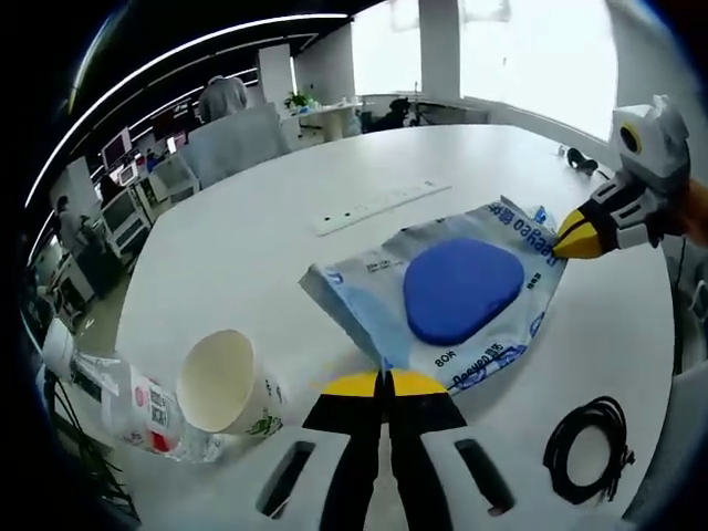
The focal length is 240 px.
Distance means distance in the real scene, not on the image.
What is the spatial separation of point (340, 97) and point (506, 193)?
4802mm

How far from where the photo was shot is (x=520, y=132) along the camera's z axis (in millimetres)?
1140

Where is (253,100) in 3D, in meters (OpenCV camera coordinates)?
(-2.798, -3.940, 3.715)

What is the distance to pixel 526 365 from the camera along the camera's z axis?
179 millimetres

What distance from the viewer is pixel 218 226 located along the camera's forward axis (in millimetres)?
407

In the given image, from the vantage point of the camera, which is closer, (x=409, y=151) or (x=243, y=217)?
(x=243, y=217)

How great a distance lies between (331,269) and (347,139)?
835mm

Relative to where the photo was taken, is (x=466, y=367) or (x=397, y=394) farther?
(x=466, y=367)

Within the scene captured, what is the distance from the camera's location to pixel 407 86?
2526 mm

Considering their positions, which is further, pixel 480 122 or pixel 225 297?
pixel 480 122

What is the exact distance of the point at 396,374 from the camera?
0.106 metres

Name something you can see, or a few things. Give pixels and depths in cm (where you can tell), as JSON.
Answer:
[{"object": "white table", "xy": [276, 266], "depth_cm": 30.2}, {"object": "plastic bottle", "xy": [121, 403]}]

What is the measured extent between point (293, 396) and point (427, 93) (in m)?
3.288

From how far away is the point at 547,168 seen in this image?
1.935ft

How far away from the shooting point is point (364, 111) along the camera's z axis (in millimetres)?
2273

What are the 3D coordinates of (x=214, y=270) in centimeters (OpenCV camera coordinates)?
(-25.6, -0.3, 30.5)

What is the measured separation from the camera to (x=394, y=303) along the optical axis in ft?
0.500

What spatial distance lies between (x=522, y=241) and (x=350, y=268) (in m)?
0.157
